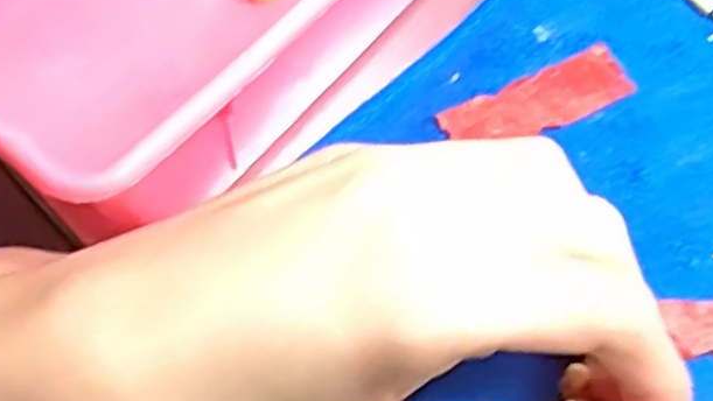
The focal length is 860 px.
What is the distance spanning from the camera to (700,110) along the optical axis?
254 mm

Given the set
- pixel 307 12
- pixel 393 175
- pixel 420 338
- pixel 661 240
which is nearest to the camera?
pixel 420 338

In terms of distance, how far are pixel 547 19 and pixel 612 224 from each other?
9.6 centimetres

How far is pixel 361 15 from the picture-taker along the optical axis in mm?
257

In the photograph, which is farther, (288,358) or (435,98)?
(435,98)

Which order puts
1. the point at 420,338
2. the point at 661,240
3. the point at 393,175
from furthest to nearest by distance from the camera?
the point at 661,240
the point at 393,175
the point at 420,338

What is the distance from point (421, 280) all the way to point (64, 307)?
6.8cm

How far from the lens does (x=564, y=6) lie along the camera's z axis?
0.269m

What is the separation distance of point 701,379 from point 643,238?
0.040m

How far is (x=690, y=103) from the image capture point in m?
0.255

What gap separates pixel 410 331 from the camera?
0.151 meters

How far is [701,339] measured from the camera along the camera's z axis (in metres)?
0.221

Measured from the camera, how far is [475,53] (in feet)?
0.857

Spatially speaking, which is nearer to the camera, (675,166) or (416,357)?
(416,357)

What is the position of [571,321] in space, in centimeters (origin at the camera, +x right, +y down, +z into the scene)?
(4.1, 2.3, 16.6)

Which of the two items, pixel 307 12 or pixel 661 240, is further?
pixel 661 240

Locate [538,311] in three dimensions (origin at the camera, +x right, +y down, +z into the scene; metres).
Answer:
(0.035, 0.021, 0.164)

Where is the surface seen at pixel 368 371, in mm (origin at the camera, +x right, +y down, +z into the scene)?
(2, 31, 156)

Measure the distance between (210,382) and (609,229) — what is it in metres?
0.095

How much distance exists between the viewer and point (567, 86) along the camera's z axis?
256 mm

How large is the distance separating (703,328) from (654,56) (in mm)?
88

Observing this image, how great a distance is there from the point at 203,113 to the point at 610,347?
9.8 centimetres

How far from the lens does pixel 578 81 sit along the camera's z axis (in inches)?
10.10
